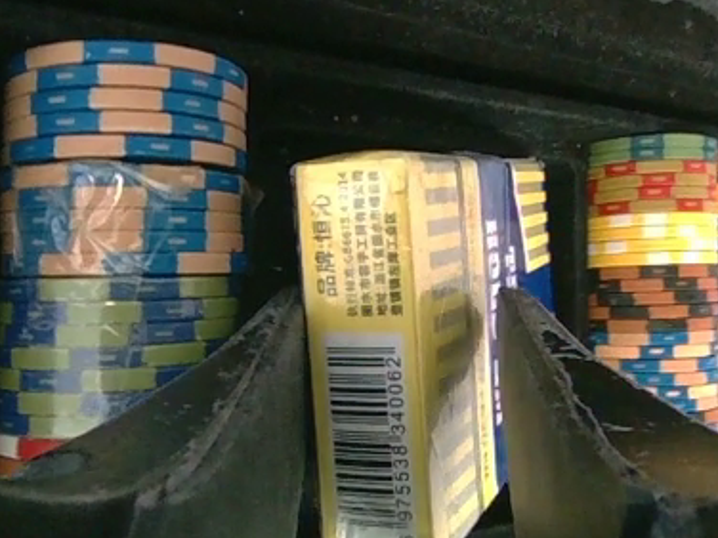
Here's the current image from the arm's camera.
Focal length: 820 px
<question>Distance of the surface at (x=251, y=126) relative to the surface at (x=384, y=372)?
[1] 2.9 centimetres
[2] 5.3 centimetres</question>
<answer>2</answer>
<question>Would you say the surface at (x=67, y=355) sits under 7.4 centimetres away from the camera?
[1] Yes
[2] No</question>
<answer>2</answer>
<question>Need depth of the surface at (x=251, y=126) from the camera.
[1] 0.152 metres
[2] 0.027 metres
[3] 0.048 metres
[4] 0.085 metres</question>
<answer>1</answer>
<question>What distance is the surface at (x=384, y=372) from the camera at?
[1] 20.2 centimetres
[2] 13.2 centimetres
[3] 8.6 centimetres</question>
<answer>2</answer>
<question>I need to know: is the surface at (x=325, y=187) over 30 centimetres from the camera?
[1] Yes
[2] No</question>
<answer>2</answer>
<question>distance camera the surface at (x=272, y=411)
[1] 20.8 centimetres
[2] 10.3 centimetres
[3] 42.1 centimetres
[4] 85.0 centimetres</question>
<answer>2</answer>
